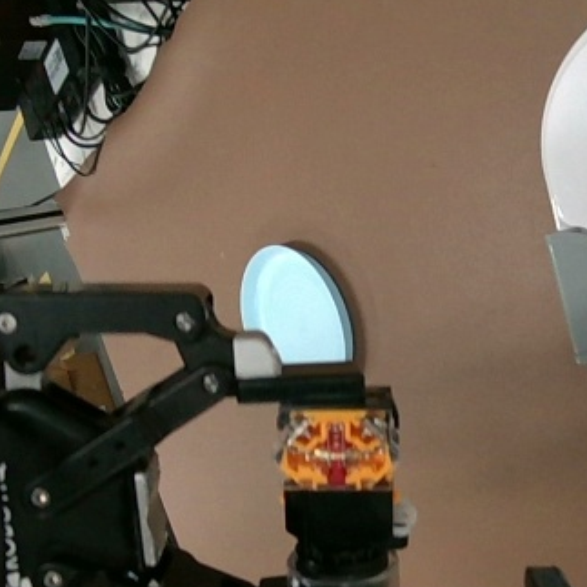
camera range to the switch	202mm
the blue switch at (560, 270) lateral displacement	Not in the image
